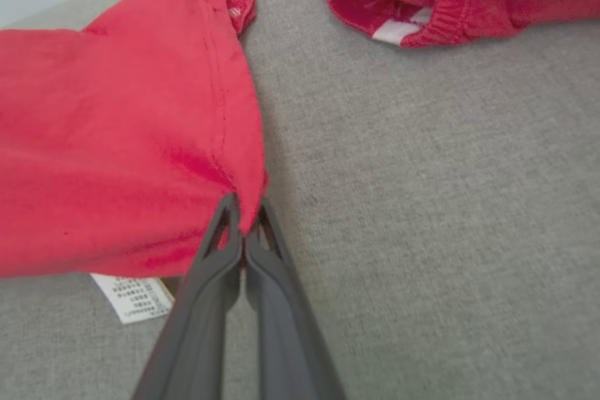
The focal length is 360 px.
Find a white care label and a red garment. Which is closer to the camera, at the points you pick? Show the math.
White care label: pixel (133, 298), depth ≈ 13.7 cm
Red garment: pixel (39, 145), depth ≈ 17.5 cm
Compare the depths: 13.7 < 17.5
Closer to the camera: white care label
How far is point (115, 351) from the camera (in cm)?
13.2
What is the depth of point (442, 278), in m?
0.121
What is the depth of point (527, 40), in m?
0.162
